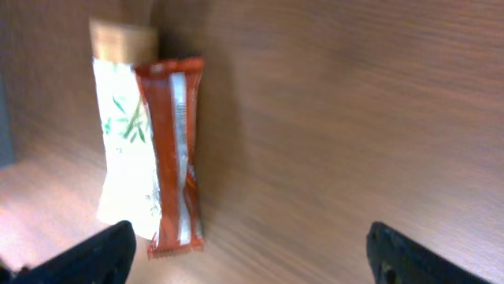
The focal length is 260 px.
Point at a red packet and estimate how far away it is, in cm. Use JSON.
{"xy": [168, 78], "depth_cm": 19.8}
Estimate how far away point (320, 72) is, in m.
0.166
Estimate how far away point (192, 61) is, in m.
0.204
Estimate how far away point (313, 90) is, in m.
0.171
